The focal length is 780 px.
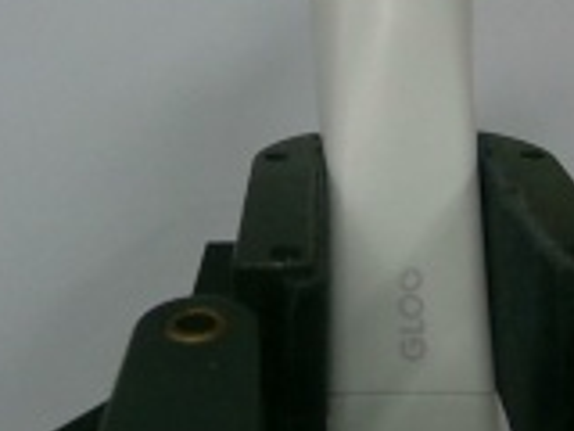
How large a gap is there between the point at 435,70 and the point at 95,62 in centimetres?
12.2

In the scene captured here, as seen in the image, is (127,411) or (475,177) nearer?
(127,411)

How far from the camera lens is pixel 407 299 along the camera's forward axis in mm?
78

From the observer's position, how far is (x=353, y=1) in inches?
3.47

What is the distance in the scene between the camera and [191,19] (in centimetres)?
19.1

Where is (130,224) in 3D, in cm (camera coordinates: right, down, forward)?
(-3.2, 0.2, 16.5)

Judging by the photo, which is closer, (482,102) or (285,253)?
(285,253)

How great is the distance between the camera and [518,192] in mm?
80

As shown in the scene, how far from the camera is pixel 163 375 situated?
0.208 ft

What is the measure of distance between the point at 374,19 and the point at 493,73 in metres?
0.097

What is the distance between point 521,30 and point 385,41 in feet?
0.354

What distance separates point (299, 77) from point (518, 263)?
0.111 meters

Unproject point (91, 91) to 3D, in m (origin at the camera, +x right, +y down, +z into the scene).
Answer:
(-0.045, -0.029, 0.183)

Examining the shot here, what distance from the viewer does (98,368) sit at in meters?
0.151

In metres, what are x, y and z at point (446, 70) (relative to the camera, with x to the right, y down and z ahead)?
(0.018, -0.016, 0.085)

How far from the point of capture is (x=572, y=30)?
179 mm

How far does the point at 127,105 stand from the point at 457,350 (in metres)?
0.122

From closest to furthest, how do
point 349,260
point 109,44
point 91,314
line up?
point 349,260 < point 91,314 < point 109,44

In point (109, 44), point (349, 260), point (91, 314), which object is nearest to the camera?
point (349, 260)

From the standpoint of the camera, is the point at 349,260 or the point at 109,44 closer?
the point at 349,260

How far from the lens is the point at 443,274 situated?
0.261 feet

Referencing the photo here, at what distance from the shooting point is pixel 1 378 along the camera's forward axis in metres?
0.152
